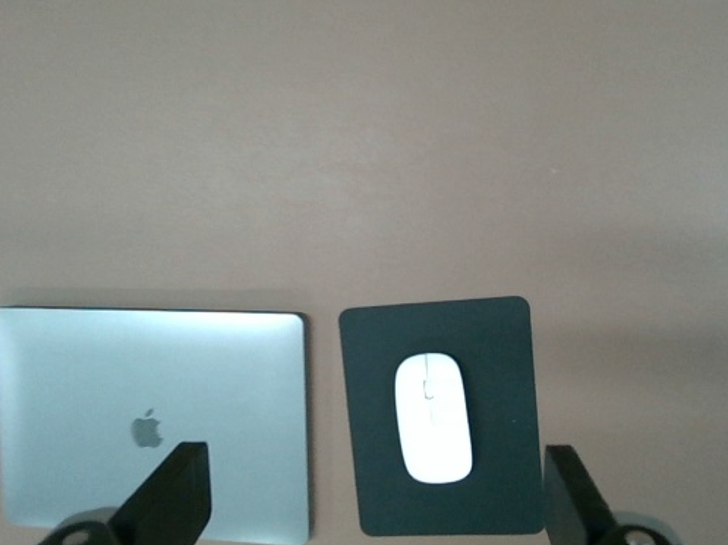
Measured in 3D, the distance from the white mouse at [428, 381] to the laptop at [100, 388] is 30.5 centimeters.
The physical length of the white mouse at [428, 381] comes to roughly 11.1 centimeters.
The white mouse at [428, 381] has a width of 5.7 centimeters.
